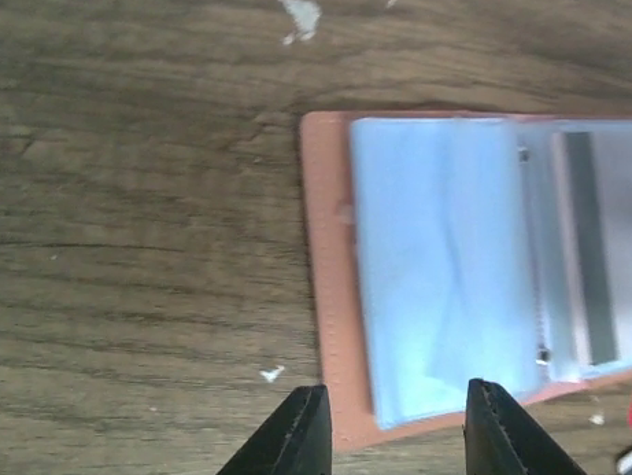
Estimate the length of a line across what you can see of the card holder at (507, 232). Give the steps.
Real size ≈ 10.0 cm
Edge pixels: (508, 119), (521, 398)
Apparent size = √((521 − 508)² + (398 − 119)²) = 279 px
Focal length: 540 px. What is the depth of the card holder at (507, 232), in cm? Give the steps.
Depth = focal length × real size / apparent size = 540 × 10.0 / 279 = 19.4 cm
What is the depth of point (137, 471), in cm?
14.6
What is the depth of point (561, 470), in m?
0.06
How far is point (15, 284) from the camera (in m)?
0.14
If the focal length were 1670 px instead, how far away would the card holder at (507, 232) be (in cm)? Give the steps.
Depth = focal length × real size / apparent size = 1670 × 10.0 / 279 = 59.9 cm
